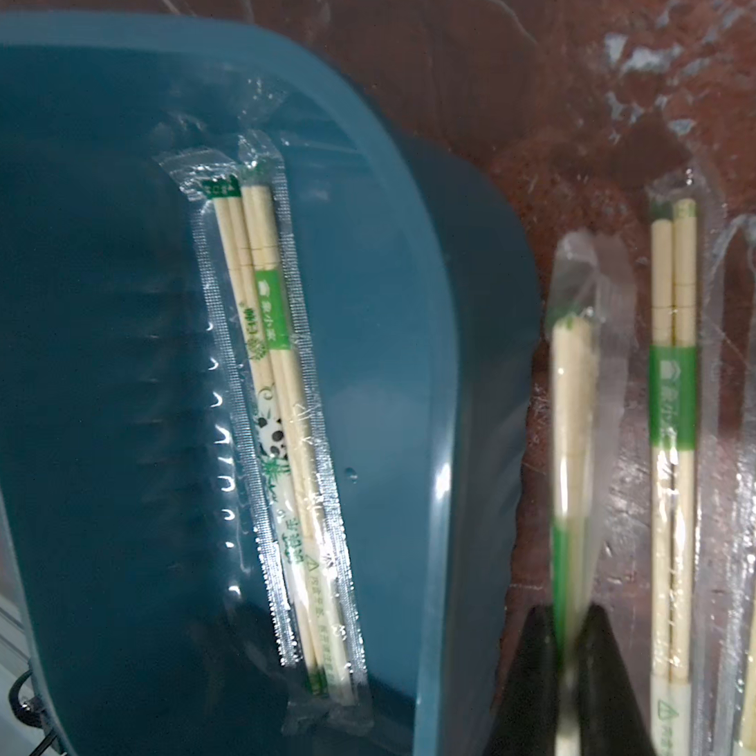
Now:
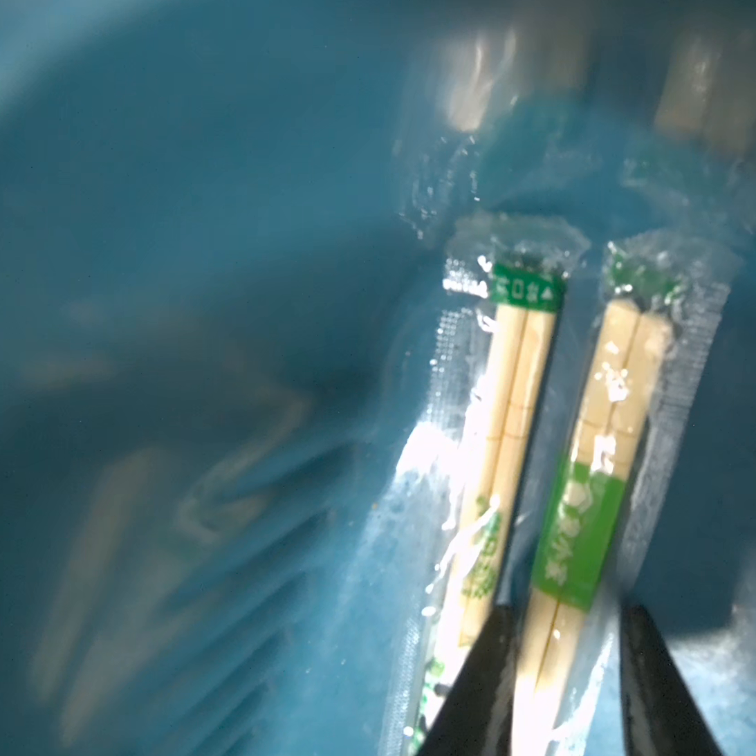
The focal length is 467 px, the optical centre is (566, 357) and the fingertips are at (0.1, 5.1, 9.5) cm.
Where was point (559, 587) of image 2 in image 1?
[275, 342]
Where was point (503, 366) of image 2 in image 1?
[227, 230]
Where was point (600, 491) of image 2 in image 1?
[270, 281]
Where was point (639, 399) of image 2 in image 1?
[270, 227]
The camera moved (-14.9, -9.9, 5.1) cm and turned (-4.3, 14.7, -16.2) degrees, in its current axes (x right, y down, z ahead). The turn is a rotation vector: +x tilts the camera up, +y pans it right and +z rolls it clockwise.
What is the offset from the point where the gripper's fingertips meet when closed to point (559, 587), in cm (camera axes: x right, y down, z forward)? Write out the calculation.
In image 1: (275, 342)
Lens distortion: small
Corrected for the turn = (275, 342) rotated by (4.3, -14.7, 16.2) degrees = (95, 179)
Shift in x = 95 - 559 = -464 px
Pixels from centre = 95 - 566 = -471 px
Depth = (focal length * move right - pixels from centre * move ahead) / shift = (467 * (-14.9) - (-471) * 5.1) / (-464) = (-6958.3 - (-2402.1)) / (-464) = -4556.2 / (-464) = 9.8 cm
Right of the camera: about -0.1 cm
Down from the camera: about 4.5 cm
Offset = (right, down, depth) - fingertips = (-0.1, 4.5, 9.8) - (0.1, 5.1, 9.5) = (-0.2, -0.6, 0.3) cm
Would the fingertips close on that exact spot? maybe
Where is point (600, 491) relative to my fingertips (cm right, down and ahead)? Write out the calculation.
In image 1: (270, 281)
Lens distortion: small
Corrected for the turn = (270, 281) rotated by (4.3, -14.7, 16.2) degrees = (106, 102)
Shift in x = 106 - 600 = -494 px
Pixels from centre = 106 - 566 = -460 px
Depth = (focal length * move right - pixels from centre * move ahead) / shift = (467 * (-14.9) - (-460) * 5.1) / (-494) = (-6958.3 - (-2346)) / (-494) = -4612.3 / (-494) = 9.3 cm
Right of the camera: about 0.7 cm
Down from the camera: about 2.5 cm
Offset = (right, down, depth) - fingertips = (0.7, 2.5, 9.3) - (0.1, 5.1, 9.5) = (0.6, -2.6, -0.2) cm
Would the fingertips close on that exact spot? no
